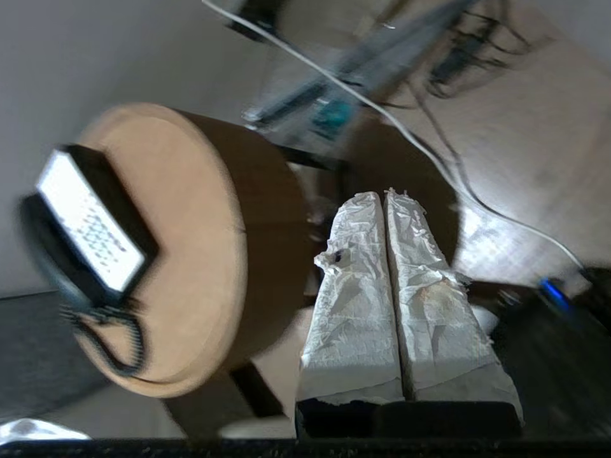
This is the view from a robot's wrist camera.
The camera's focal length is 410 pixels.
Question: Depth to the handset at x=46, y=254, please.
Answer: That's 23.4 inches.

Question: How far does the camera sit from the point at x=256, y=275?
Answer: The depth is 19.8 inches.

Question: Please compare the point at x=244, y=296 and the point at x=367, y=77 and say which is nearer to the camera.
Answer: Pretty sure it's the point at x=244, y=296.

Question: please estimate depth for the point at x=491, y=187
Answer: Maybe 34.3 inches.

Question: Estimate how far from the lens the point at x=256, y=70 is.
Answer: Approximately 33.6 inches.

